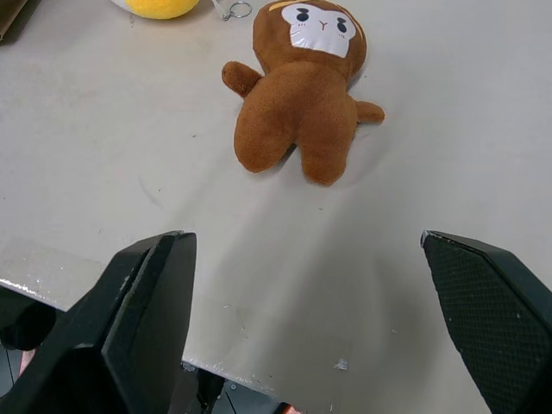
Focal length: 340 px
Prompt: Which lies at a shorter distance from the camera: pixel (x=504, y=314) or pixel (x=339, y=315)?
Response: pixel (x=504, y=314)

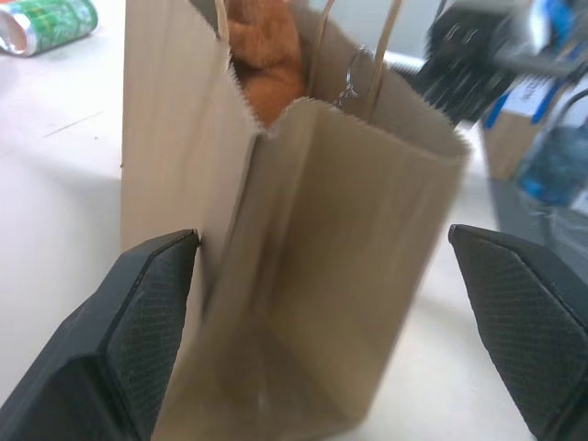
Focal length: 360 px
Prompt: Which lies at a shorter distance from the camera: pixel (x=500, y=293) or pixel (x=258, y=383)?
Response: pixel (x=500, y=293)

